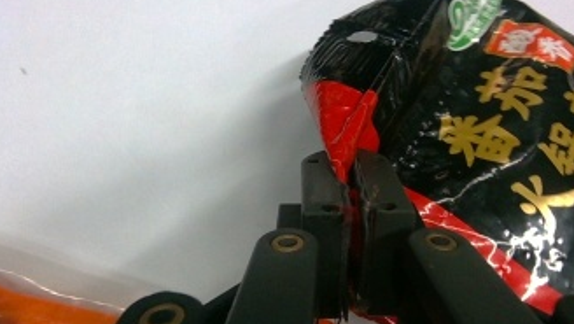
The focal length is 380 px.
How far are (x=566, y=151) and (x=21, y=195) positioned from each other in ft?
0.59

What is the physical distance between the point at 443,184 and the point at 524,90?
0.140 ft

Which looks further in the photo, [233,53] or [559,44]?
[233,53]

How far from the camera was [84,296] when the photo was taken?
0.13 m

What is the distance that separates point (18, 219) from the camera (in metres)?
0.14

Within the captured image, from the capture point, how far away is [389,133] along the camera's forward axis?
10.8cm

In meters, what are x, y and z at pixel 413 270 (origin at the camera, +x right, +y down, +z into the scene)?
(0.023, 0.020, 0.067)

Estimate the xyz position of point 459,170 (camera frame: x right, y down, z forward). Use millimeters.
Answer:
(44, 2, 94)

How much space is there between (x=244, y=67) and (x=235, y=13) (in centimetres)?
3.0

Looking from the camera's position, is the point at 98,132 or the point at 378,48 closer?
the point at 378,48

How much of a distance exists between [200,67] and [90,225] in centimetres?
7.8

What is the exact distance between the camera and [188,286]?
0.442ft

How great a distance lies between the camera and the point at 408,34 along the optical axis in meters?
0.11

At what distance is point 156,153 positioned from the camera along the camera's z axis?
6.05 inches

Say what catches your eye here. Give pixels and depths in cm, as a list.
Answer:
- packet (513, 135): 9.6 cm

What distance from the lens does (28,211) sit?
0.476 feet

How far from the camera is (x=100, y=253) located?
139 millimetres

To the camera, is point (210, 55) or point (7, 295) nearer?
point (7, 295)
